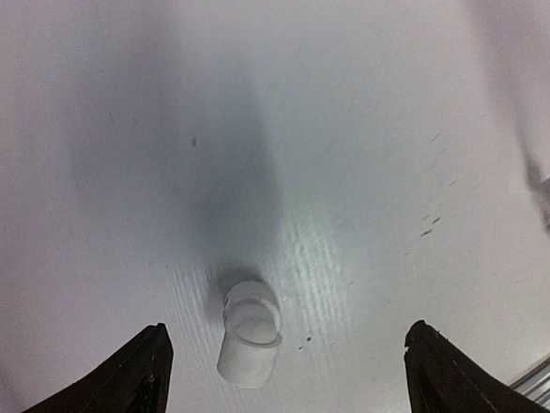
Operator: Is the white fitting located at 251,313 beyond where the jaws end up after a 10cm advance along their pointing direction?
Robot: no
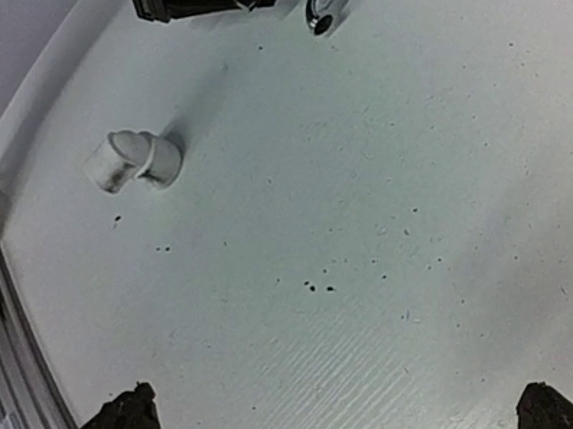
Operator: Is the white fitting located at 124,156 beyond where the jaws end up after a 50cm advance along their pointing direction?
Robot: no
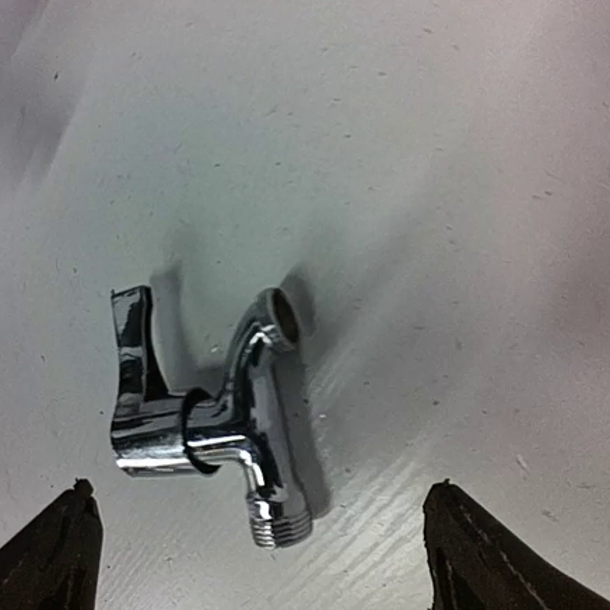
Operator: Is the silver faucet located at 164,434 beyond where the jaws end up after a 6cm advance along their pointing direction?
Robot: no
